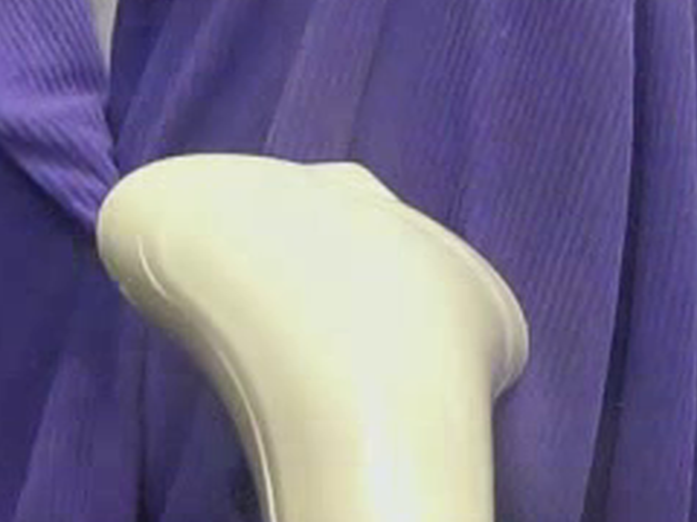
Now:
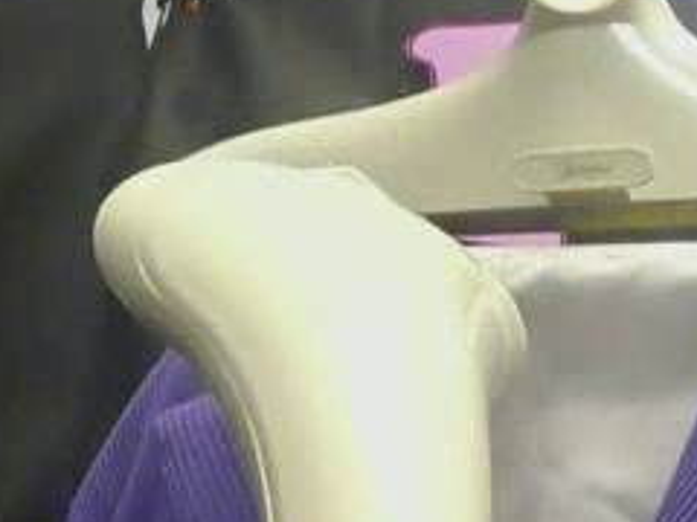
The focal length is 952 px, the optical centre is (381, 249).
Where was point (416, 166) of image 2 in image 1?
out of view
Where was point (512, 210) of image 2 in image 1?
out of view
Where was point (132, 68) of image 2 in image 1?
out of view
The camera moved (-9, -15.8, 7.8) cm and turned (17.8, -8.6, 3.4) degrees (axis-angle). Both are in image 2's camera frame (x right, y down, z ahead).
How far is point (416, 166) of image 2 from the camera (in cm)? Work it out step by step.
Same point in image 1: out of view, so can't triangulate
Depth ≈ 36.0 cm
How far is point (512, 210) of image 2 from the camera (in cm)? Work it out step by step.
Same point in image 1: out of view, so can't triangulate
Depth ≈ 33.4 cm
